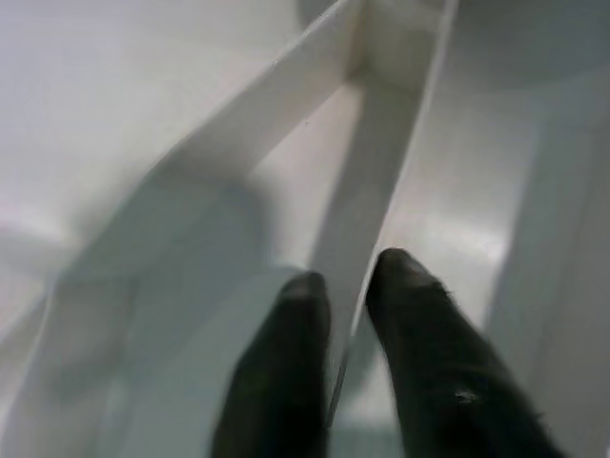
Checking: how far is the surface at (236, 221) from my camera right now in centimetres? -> 13.7 cm
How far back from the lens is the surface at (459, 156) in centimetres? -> 12.7 cm
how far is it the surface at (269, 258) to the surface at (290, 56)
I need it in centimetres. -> 6.4 cm
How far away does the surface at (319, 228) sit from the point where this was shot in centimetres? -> 13.3 cm
